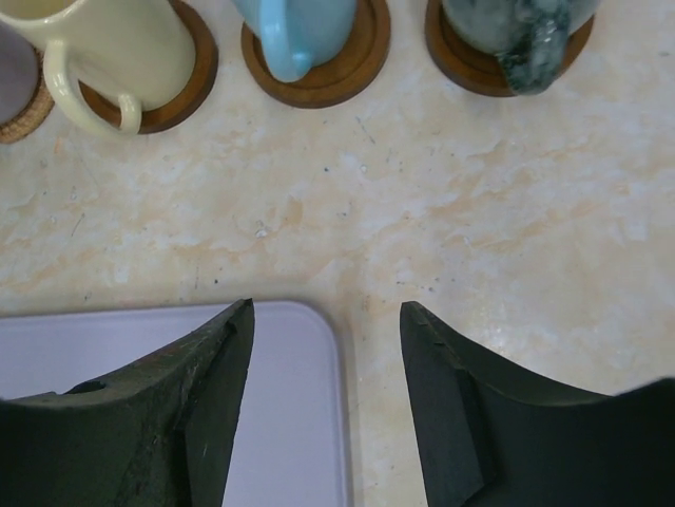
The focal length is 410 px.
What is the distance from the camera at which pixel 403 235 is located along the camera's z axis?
0.28 m

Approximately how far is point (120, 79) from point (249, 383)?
21.5 cm

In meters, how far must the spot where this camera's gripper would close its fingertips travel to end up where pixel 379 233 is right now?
0.14

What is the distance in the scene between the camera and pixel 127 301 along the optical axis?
295mm

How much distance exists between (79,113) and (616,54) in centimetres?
34.1

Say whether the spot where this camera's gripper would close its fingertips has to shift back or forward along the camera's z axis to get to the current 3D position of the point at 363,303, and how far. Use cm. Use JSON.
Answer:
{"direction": "forward", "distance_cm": 12.3}

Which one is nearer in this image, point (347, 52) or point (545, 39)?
point (545, 39)

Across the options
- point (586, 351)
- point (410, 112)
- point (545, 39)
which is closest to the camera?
point (545, 39)

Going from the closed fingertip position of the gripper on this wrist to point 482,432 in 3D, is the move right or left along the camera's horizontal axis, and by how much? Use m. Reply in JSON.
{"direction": "right", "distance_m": 0.030}

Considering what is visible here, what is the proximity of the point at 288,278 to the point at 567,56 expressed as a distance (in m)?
0.23

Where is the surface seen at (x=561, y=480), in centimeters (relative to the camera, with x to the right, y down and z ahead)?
(3.0, 3.0, 5.4)

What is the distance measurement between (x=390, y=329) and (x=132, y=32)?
24.0 cm

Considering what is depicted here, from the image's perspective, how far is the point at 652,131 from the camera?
0.26 m

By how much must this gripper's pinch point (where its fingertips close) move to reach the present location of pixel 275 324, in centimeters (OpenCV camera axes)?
(-3.7, 2.5, 12.7)

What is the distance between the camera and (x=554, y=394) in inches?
2.77

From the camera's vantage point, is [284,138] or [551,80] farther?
[284,138]

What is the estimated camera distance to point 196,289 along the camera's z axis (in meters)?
0.29

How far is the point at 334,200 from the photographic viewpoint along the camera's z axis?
28.5 centimetres

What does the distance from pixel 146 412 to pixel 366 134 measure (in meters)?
0.25

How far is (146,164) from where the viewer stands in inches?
12.15

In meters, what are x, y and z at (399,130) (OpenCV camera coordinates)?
(0.043, -0.087, 0.286)

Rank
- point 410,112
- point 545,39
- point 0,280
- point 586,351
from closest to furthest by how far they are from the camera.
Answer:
point 545,39 < point 586,351 < point 410,112 < point 0,280

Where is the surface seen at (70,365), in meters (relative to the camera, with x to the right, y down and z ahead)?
(-0.191, 0.078, 0.292)

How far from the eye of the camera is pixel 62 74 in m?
0.22

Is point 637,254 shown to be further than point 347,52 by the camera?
No

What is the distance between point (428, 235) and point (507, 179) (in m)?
0.06

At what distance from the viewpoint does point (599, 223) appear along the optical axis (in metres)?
0.26
